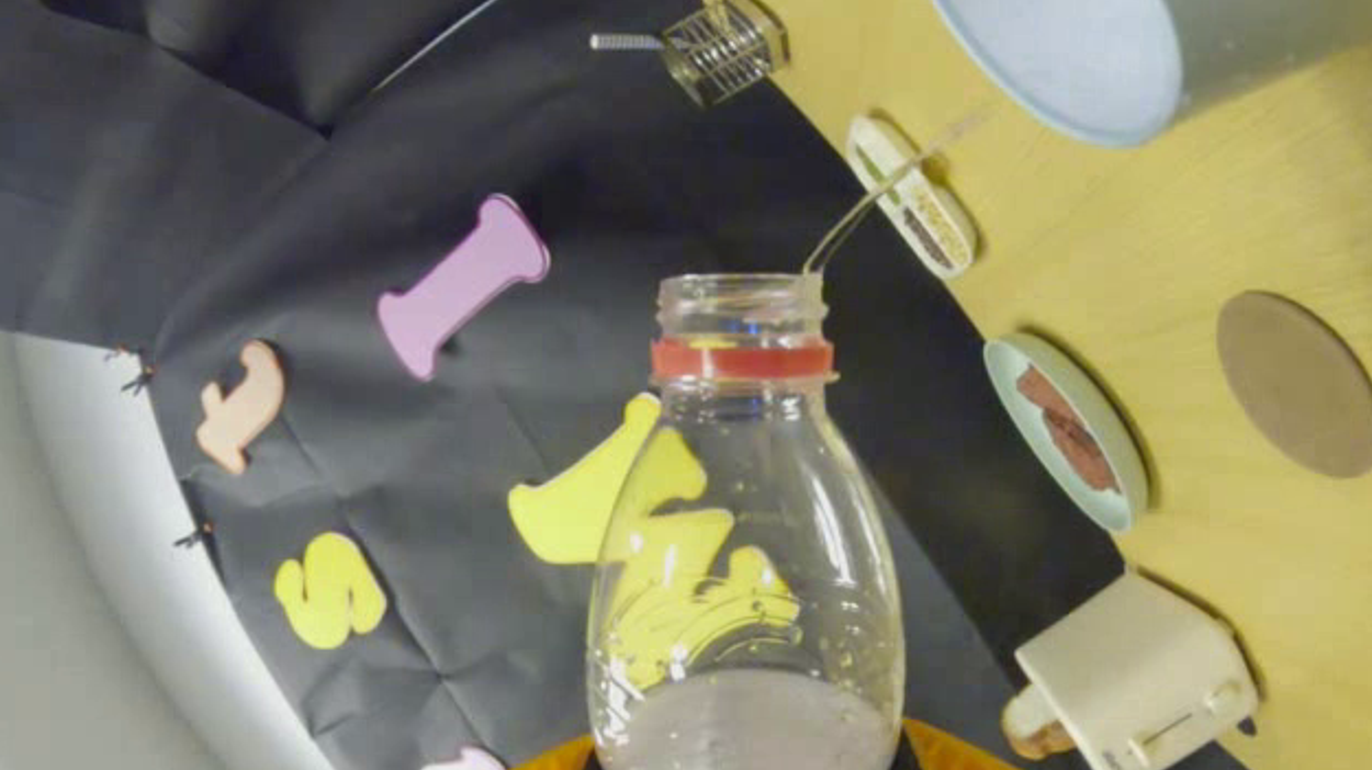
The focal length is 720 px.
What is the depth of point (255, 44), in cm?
72.3
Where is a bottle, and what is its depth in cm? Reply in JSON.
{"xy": [743, 589], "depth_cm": 10.5}
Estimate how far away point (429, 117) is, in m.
0.938
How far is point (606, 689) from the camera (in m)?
0.113
